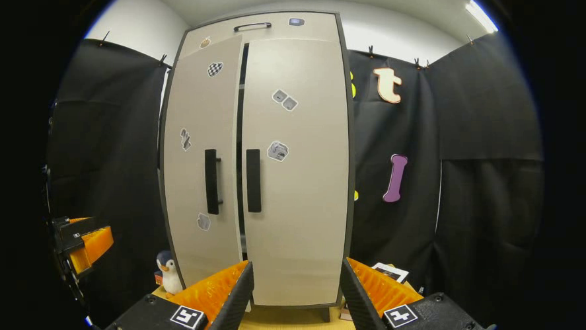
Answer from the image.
The surface at <381, 131> vs the surface at <160, 257>, which is nearer the lens? Tell me briefly.
Going with the surface at <160, 257>.
Tell me if the surface at <318, 272> is beyond 600mm from the camera. Return a boolean.
false
Guess how far the surface at <405, 139> is from the lens. Give it in millimetres. Tell me briefly.
Maybe 946mm.
What is the depth value of the surface at <346, 72> in millimetres? Tell me briefly.
Approximately 440mm.
Is the gap between the camera and the surface at <286, 159> smaller than 700mm? Return a boolean.
true
